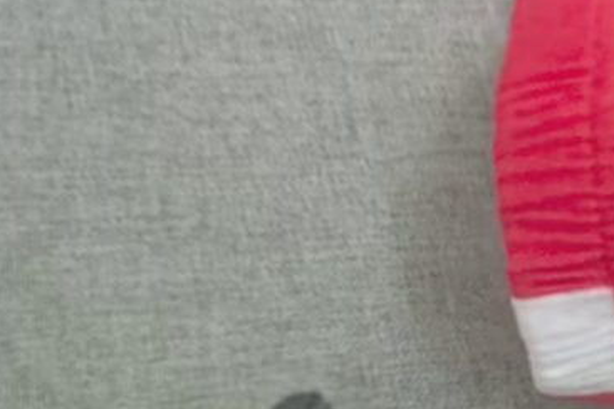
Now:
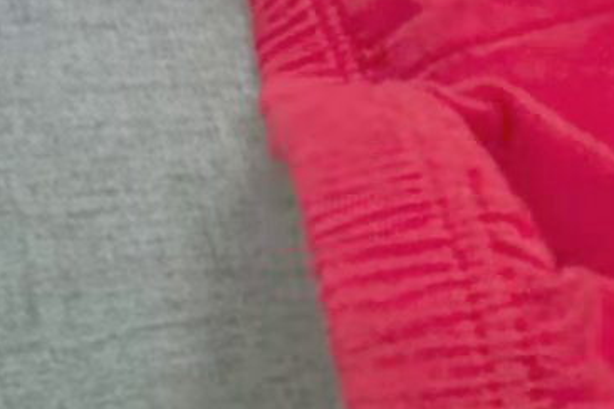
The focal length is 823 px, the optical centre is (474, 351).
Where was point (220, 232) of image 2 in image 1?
[490, 87]
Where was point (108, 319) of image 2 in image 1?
[407, 142]
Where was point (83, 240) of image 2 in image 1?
[387, 83]
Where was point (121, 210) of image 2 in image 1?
[415, 64]
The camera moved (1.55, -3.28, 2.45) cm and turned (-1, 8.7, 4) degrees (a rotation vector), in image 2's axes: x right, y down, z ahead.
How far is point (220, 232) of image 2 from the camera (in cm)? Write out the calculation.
Same point in image 1: (490, 87)
Lens distortion: small
With the camera's turn undone = (490, 87) rotated by (1, -8.7, -4) degrees = (345, 72)
Shift in y = 72 - 232 = -160 px
Pixels from centre = 72 - 351 = -279 px
Depth = (focal length · move down - pixels from centre · move ahead) / shift = (823 · (-3.28) - (-279) · 2.45) / (-160) = (-2699.44 - (-683.55)) / (-160) = -2015.89 / (-160) = 12.6 cm
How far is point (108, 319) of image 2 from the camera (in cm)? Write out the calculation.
Same point in image 1: (407, 142)
Lens distortion: small
With the camera's turn undone = (407, 142) rotated by (1, -8.7, -4) degrees = (263, 131)
Shift in y = 131 - 319 = -188 px
Pixels from centre = 131 - 351 = -220 px
Depth = (focal length · move down - pixels from centre · move ahead) / shift = (823 · (-3.28) - (-220) · 2.45) / (-188) = (-2699.44 - (-539)) / (-188) = -2160.44 / (-188) = 11.5 cm
